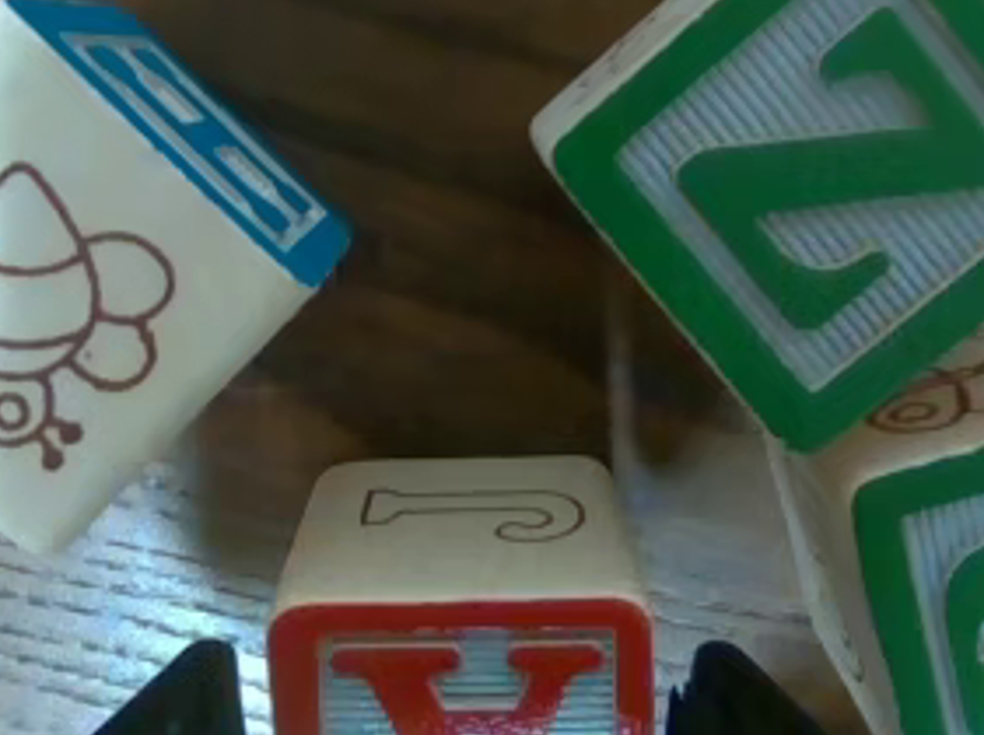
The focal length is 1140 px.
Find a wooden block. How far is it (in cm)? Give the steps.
Pixel: (463, 638)
Edge pixels: (274, 693), (653, 693)
Size in pixels = 653 - 274 = 379 px
True size ~ 2.8 cm
Distance = focal length * true size / size in pixels = 1140 * 2.8 / 379 = 8.4 cm
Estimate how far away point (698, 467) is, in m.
0.113
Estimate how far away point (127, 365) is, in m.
0.081
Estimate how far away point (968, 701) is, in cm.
8.5
